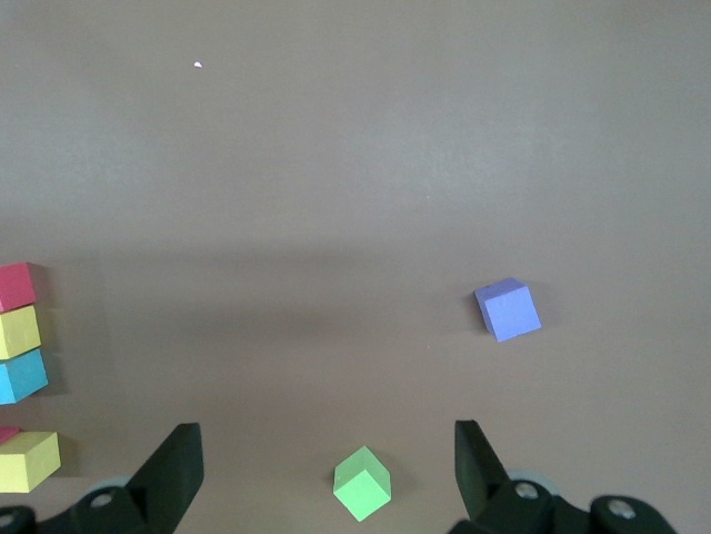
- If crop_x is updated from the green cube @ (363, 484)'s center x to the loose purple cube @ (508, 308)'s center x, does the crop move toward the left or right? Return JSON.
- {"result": "right"}
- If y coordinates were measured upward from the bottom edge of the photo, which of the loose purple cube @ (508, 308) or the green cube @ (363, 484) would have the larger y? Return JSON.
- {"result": "the loose purple cube"}
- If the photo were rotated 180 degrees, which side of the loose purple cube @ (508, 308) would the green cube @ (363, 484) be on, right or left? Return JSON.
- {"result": "right"}
